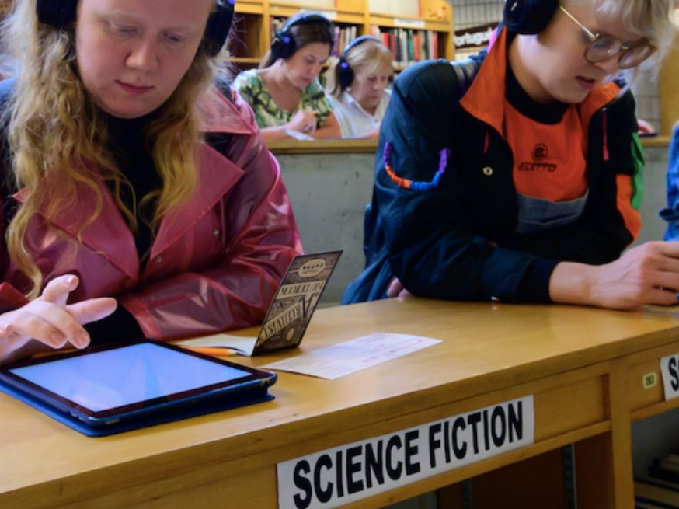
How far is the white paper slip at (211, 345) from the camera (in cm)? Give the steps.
Opposite edges: (177, 342), (253, 350)
Physical size across the view ≈ 9.9 cm
Apparent size = √((253 - 177)² + (350 - 342)²) = 76 px
Focal length ≈ 870 px
Depth = focal length · physical size / apparent size = 870 · 9.9 / 76 = 113.3 cm
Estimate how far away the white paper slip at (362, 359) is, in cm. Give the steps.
Opposite edges: (266, 366), (440, 340)
Physical size across the view ≈ 21.3 cm
Apparent size = √((440 - 266)² + (366 - 340)²) = 176 px
Depth = focal length · physical size / apparent size = 870 · 21.3 / 176 = 105.3 cm
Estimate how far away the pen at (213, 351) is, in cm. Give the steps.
Opposite edges: (189, 350), (236, 351)
Physical size across the view ≈ 5.8 cm
Apparent size = √((236 - 189)² + (351 - 350)²) = 47 px
Depth = focal length · physical size / apparent size = 870 · 5.8 / 47 = 107.4 cm
